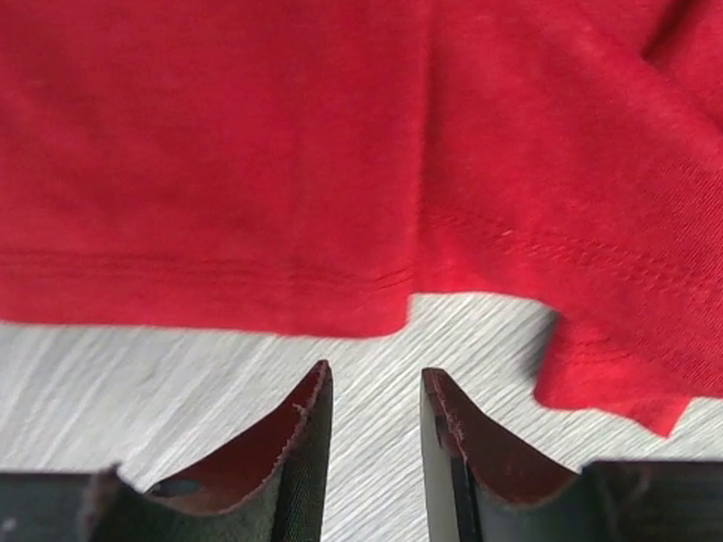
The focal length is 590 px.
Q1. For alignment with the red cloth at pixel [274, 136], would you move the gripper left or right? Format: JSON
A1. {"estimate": "left"}

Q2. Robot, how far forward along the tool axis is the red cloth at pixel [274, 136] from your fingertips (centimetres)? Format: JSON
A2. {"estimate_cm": 4.4}

